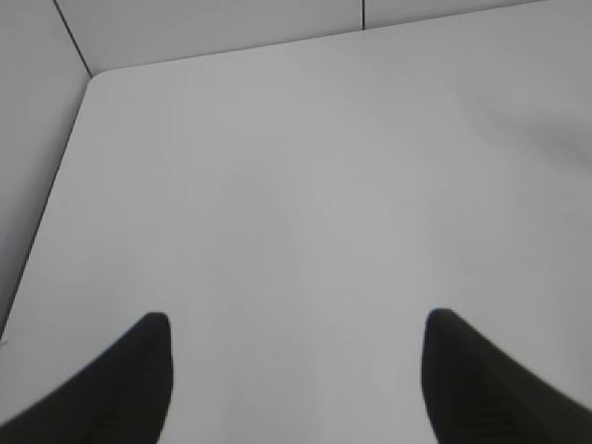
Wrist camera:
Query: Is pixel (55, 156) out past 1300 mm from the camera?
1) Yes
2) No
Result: 2
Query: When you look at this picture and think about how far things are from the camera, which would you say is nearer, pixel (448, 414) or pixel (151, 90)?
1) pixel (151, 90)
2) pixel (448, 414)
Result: 2
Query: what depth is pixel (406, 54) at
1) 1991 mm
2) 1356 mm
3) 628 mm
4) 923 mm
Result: 3
